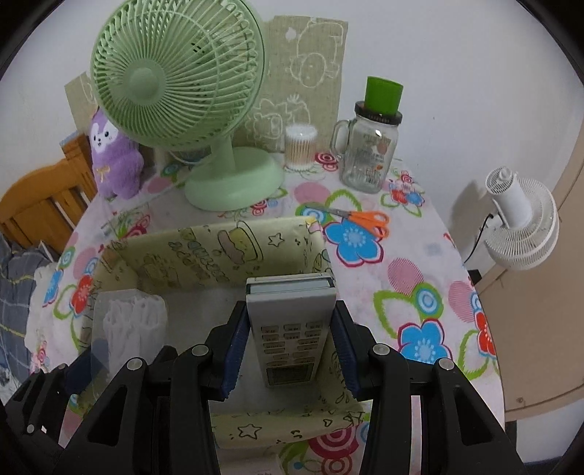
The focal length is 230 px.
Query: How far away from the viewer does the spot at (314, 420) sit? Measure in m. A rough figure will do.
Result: From where the picture was taken, the spot at (314, 420) is about 0.09 m away.
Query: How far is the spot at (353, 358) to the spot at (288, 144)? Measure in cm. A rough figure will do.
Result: As the crow flies, the spot at (353, 358) to the spot at (288, 144) is 36 cm.
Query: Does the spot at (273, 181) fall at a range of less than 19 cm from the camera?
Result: Nope.
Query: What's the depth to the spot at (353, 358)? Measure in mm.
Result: The spot at (353, 358) appears at a camera distance of 76 mm.
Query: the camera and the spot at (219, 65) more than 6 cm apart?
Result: Yep.
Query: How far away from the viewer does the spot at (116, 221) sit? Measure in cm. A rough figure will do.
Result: The camera sees the spot at (116, 221) at a depth of 31 cm.
